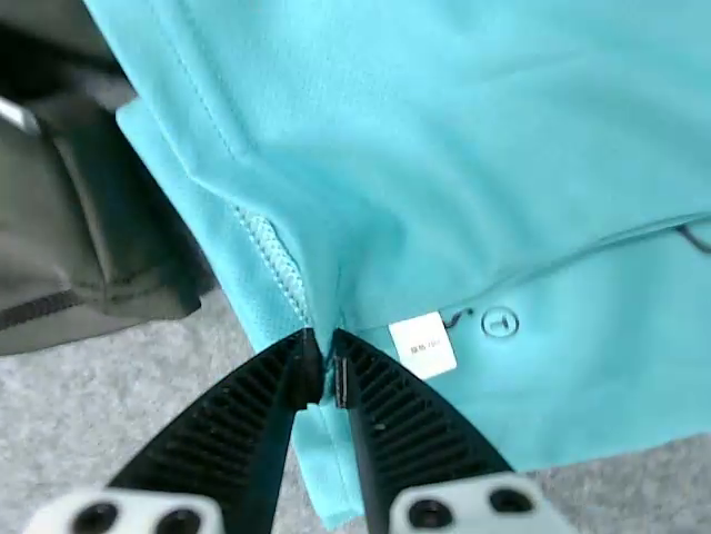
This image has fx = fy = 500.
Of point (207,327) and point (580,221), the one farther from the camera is point (207,327).
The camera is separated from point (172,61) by 13 centimetres.
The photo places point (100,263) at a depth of 14 centimetres.
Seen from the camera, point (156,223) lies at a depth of 16 centimetres.
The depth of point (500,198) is 13 centimetres.
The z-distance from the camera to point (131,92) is 15 centimetres.
